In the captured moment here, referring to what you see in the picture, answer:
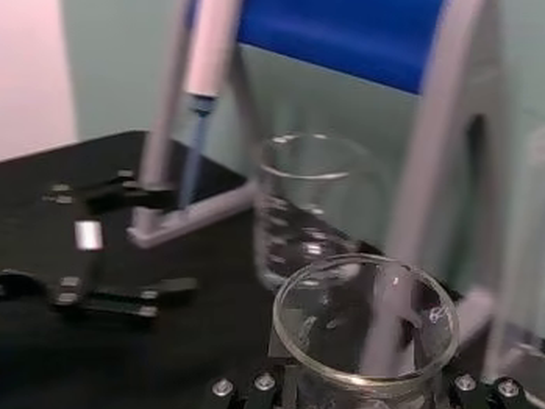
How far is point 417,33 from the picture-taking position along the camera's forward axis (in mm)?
359

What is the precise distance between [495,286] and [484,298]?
0.01 metres

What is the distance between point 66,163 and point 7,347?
317mm

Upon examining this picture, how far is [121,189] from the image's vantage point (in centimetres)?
39.7

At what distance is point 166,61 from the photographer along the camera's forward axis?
0.53m

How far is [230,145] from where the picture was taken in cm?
73.2

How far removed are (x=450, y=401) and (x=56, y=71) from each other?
1.02 metres

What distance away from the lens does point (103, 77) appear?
96.0cm

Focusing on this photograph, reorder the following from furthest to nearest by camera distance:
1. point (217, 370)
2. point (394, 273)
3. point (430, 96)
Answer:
point (217, 370) > point (430, 96) > point (394, 273)

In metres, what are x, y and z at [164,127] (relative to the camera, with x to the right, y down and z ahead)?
(-0.094, -0.069, 0.549)

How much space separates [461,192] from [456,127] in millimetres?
150

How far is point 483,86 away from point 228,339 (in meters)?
0.26

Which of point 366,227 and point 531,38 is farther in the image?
point 366,227

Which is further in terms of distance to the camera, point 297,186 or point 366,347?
point 297,186

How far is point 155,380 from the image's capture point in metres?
0.44

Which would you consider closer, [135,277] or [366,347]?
[366,347]

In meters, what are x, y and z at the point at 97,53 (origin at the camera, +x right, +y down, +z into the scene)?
(-0.266, -0.232, 0.949)

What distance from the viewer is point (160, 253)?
579 millimetres

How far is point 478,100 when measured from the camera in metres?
0.36

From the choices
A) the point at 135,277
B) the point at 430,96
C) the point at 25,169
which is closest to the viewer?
the point at 430,96

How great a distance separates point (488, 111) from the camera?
372mm

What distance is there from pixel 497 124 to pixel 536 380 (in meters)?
0.18

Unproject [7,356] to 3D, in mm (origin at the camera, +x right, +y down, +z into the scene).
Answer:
(-186, 106, 464)
